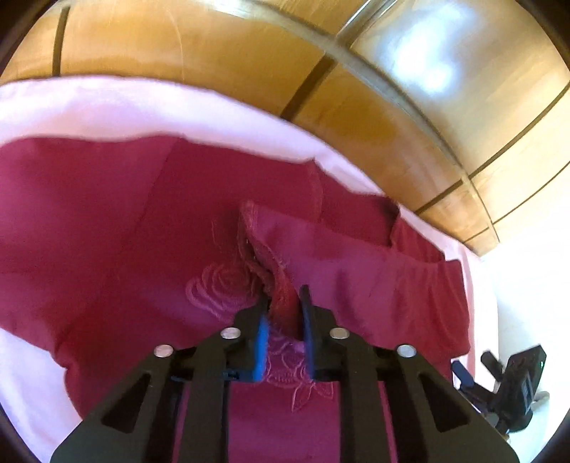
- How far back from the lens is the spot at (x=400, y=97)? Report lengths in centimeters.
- 23.7 cm
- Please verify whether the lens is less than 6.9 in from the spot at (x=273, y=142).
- no
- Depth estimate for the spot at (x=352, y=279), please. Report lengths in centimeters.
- 17.2 cm
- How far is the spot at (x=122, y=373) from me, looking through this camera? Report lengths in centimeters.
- 7.7 cm
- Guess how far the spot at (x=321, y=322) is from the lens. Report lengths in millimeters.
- 89 mm
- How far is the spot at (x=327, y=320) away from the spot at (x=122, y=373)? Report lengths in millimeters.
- 116 mm
